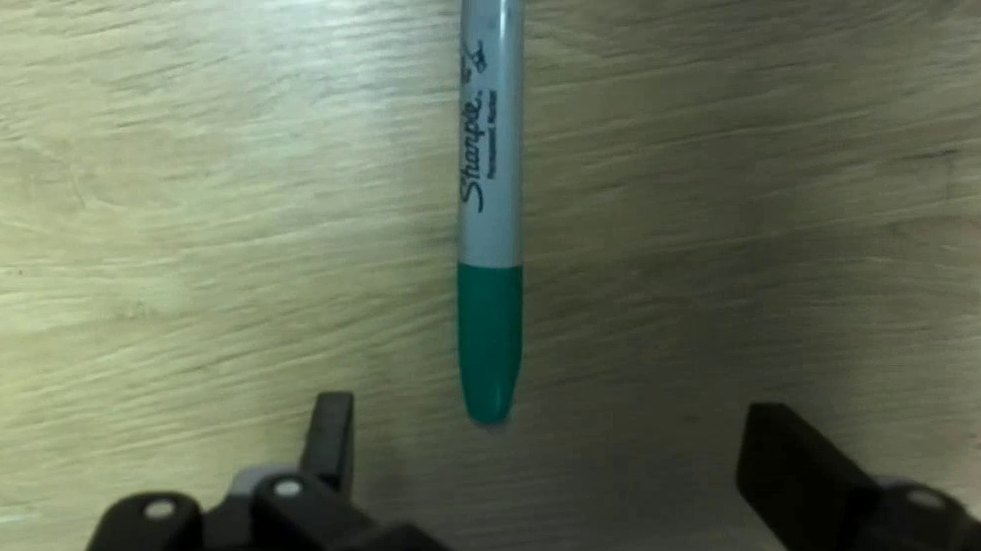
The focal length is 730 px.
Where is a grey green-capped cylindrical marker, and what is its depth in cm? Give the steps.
Pixel: (492, 227)
Edges: (459, 212), (521, 212)
Size in the image = 521 - 459 = 62 px
Real size ≈ 1.8 cm
Depth = focal length · real size / size in the image = 730 · 1.8 / 62 = 21.2 cm
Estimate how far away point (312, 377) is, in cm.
24.3
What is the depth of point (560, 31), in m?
0.213
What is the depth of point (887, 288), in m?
0.234
